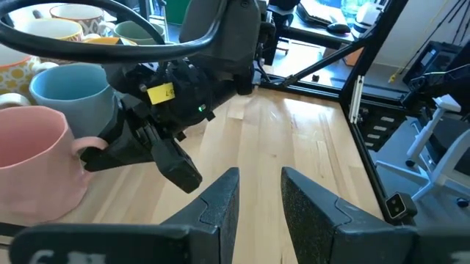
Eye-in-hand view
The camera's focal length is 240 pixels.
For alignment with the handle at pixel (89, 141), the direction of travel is left.
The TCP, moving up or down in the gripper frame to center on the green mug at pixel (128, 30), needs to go 0.088m up.
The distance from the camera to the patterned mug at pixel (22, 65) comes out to 0.286m.
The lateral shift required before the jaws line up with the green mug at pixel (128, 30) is 0.214m left.
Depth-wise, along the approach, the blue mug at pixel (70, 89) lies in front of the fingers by 0.227m.
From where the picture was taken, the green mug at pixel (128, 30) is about 0.439m away.
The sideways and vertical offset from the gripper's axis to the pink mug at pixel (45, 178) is 0.189m left and 0.058m down.
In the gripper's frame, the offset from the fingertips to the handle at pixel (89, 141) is 0.162m left, 0.034m down and 0.127m forward.
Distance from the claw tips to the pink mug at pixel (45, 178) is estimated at 0.220m.
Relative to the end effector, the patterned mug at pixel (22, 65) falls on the left.
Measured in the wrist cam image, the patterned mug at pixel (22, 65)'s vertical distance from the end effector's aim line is 0.037m up.
